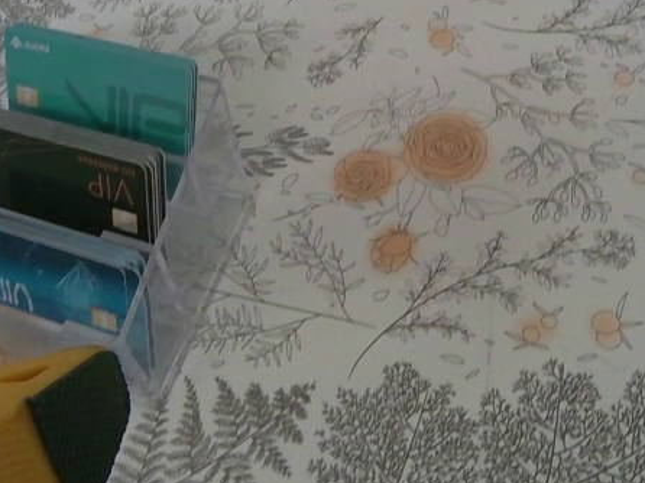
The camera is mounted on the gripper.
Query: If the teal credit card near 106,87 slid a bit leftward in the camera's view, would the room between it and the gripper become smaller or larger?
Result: larger
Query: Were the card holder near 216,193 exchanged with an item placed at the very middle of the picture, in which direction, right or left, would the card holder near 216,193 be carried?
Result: right
